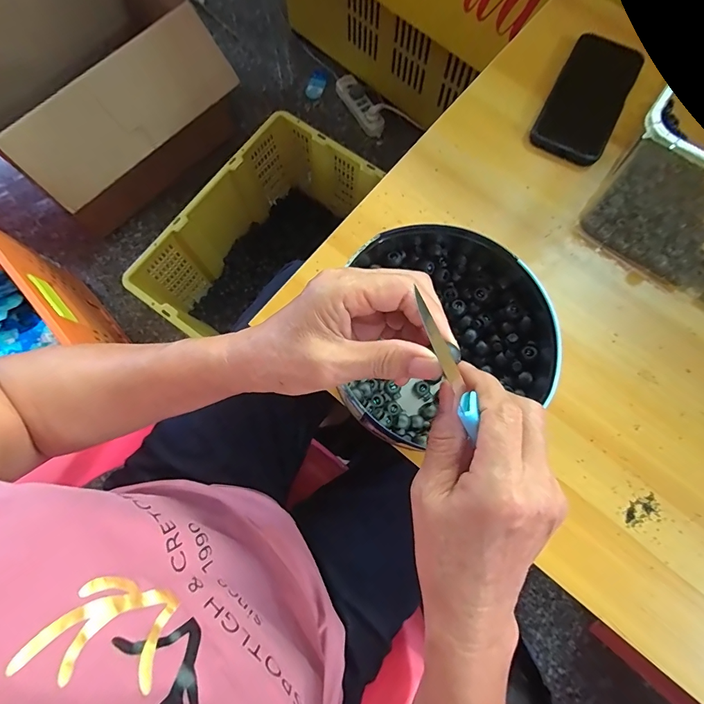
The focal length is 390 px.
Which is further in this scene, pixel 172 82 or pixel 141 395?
pixel 172 82

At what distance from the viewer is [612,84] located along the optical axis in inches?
17.03

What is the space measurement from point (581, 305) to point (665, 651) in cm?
31.0

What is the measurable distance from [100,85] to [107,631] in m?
0.891

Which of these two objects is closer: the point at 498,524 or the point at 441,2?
the point at 498,524

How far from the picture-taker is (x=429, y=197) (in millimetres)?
427

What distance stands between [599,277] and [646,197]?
94 mm

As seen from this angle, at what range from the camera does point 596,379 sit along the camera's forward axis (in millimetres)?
381

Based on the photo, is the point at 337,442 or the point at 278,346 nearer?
the point at 278,346

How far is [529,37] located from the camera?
47.2 cm

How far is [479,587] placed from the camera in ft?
0.661

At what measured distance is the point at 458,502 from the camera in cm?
20.1

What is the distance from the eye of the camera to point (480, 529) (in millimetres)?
193

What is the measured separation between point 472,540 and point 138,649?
6.60 inches

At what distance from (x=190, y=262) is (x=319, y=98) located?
628 mm

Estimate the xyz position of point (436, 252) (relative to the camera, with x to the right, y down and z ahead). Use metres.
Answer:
(0.080, -0.094, 0.368)

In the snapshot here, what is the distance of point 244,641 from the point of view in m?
0.228

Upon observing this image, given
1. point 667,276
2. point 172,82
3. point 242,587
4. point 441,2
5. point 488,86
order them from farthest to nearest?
point 172,82
point 441,2
point 488,86
point 667,276
point 242,587

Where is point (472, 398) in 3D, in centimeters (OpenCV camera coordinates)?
(6.7, 2.6, 21.6)

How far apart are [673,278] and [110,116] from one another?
942 mm

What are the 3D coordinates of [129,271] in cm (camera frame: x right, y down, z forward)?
(-40.6, -14.6, 71.4)

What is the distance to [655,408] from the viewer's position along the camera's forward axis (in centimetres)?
37.5

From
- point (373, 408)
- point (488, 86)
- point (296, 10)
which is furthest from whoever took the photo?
point (296, 10)
